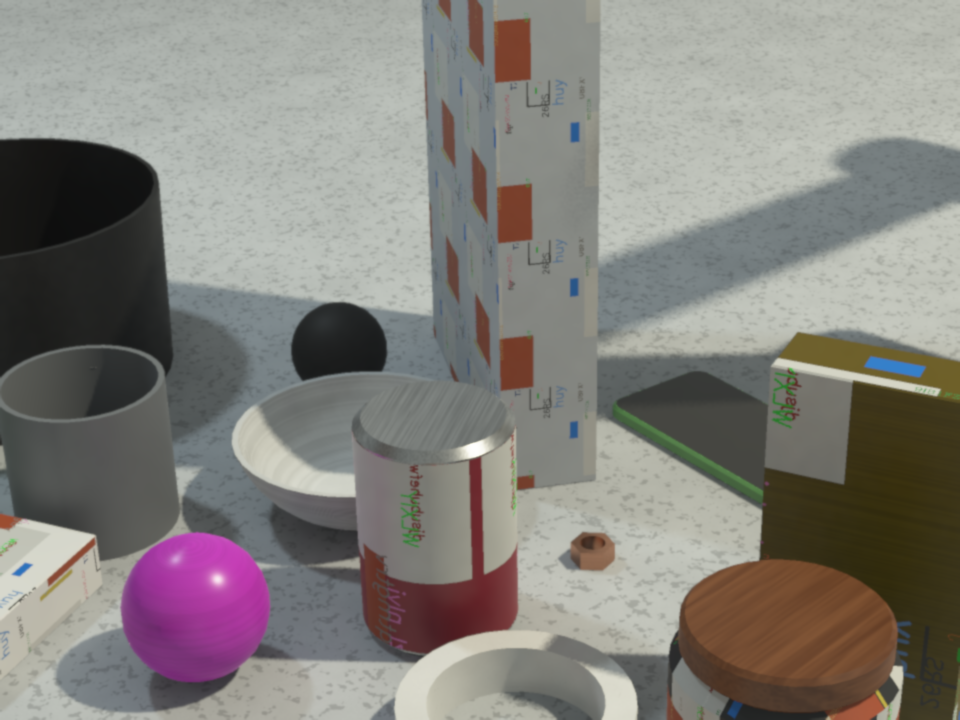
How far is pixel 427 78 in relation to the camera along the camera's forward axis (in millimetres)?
1029

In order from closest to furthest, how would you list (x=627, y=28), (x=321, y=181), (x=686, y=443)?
(x=686, y=443), (x=321, y=181), (x=627, y=28)

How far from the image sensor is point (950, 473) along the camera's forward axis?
2.258 feet

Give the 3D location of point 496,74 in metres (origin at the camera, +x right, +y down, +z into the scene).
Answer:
(0.008, -0.136, 0.838)

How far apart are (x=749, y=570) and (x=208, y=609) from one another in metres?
0.24

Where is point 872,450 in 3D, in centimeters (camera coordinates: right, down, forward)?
(15.6, 3.6, 70.0)

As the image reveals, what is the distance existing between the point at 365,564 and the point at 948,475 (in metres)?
0.27

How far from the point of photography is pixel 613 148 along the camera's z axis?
4.646 ft

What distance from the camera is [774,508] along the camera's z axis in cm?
73.2

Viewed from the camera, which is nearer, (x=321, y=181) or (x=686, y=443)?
(x=686, y=443)

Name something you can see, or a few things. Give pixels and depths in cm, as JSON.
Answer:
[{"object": "mug", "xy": [94, 455], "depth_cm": 86.4}, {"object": "ball", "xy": [338, 342], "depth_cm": 100.8}]

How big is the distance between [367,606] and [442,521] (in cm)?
7.2

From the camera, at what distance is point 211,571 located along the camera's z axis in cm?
76.9

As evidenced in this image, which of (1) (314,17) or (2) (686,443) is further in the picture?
(1) (314,17)

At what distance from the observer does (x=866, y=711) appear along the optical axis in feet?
2.04

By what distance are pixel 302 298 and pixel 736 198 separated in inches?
13.79

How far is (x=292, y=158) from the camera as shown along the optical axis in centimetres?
141.1

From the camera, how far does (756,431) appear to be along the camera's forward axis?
3.213 feet
